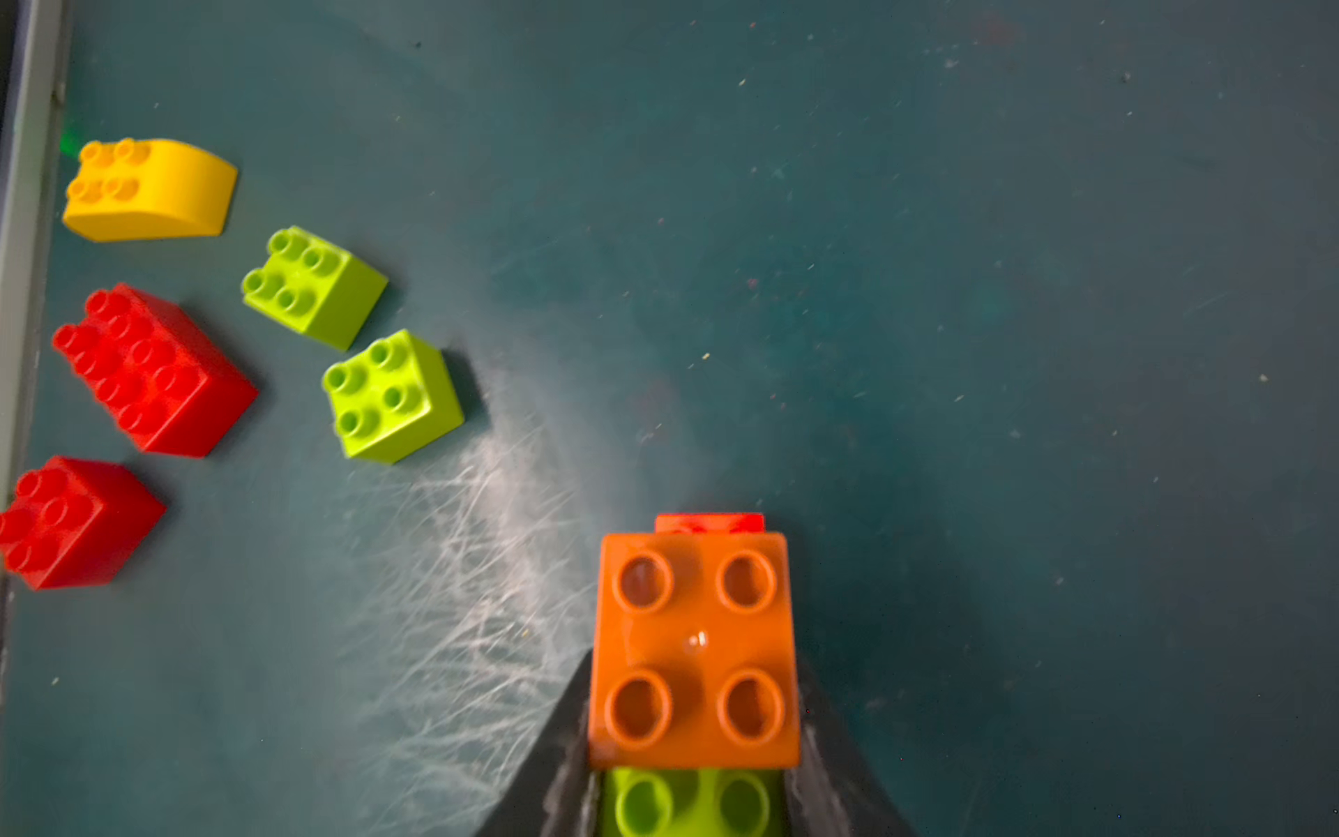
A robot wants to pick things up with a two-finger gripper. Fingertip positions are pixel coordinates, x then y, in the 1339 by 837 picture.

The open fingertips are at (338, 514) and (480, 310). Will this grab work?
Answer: Yes

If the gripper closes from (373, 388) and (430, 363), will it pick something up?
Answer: No

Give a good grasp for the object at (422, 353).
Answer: [[402, 506], [409, 312]]

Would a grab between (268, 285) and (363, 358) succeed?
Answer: Yes

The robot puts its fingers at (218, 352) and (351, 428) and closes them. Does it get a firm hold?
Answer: No

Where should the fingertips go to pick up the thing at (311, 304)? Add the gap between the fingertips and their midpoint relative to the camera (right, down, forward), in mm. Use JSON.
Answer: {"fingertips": [[271, 377], [391, 225]], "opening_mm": 74, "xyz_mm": [-141, -43, 193]}

